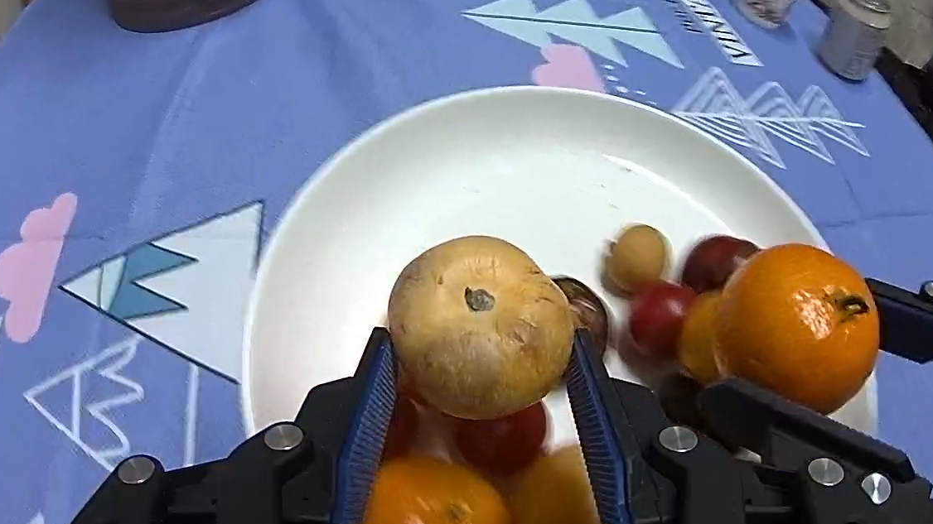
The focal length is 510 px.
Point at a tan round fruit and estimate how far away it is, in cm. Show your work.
Location: (478, 323)
Edge pixels: (438, 245), (520, 409)
Size in the image = √((520 - 438)² + (409 - 245)²) = 183 px
True size ≈ 4.1 cm
Distance = focal length × true size / size in the image = 510 × 4.1 / 183 = 11.4 cm
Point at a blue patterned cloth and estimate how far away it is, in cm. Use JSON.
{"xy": [105, 185], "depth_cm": 21.8}
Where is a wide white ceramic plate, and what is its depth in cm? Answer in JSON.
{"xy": [547, 170], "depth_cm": 25.0}
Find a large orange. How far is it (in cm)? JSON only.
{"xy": [795, 319], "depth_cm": 9.5}
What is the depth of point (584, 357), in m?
0.107
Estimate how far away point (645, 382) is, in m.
0.189
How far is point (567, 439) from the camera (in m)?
0.174
